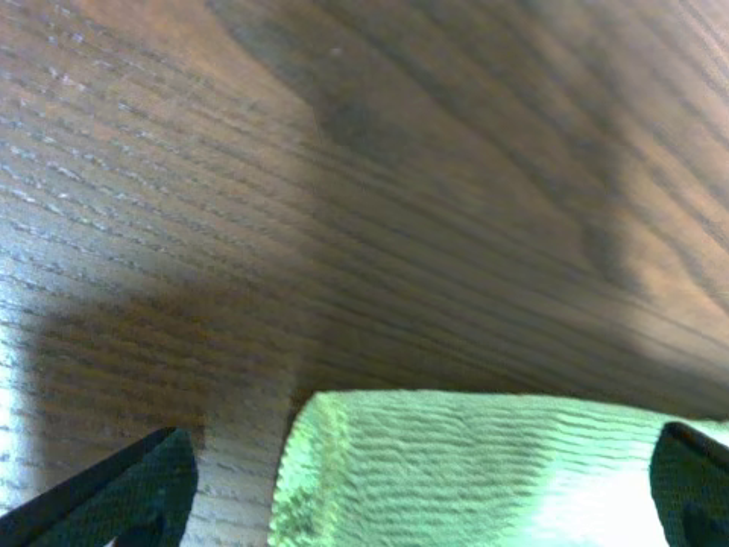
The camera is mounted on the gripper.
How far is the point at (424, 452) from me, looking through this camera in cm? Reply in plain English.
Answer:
Somewhere near 10.0 centimetres.
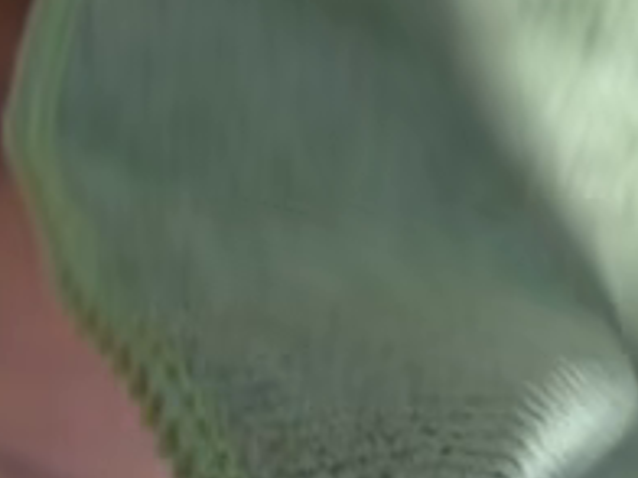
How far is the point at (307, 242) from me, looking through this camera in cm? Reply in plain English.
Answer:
Somewhere near 13.7 centimetres.
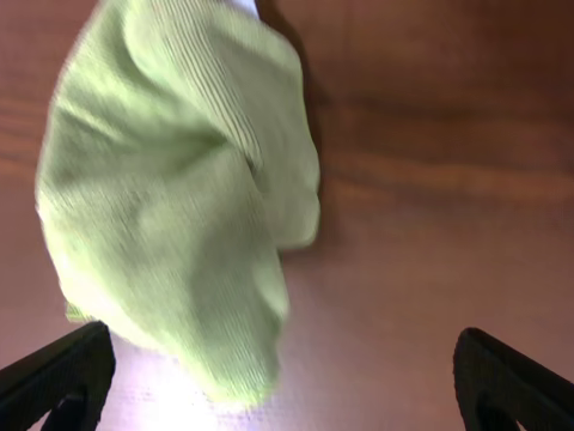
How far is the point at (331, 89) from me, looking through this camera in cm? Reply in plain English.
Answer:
Somewhere near 21.7 centimetres.
